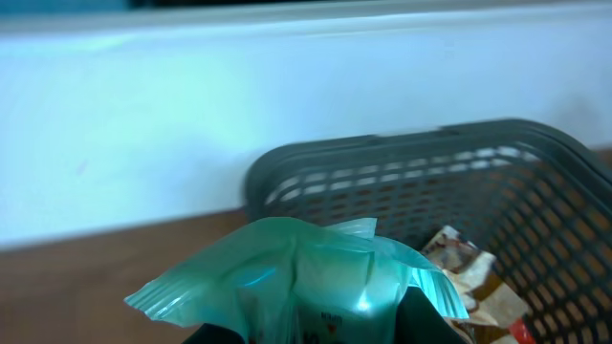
Question: Tell me how far into the scene the point at x=407, y=88 sits, measured from the camera.
A: 33.2 cm
B: 55.5 cm
Answer: B: 55.5 cm

Question: Compare the depth of the point at x=471, y=328 and the point at x=117, y=261. Which is farther?
A: the point at x=471, y=328
B: the point at x=117, y=261
Answer: B: the point at x=117, y=261

Question: Estimate how far from the lens the point at x=119, y=131 is.
A: 46.9 cm
B: 100.9 cm
C: 216.9 cm
D: 21.8 cm
Answer: A: 46.9 cm

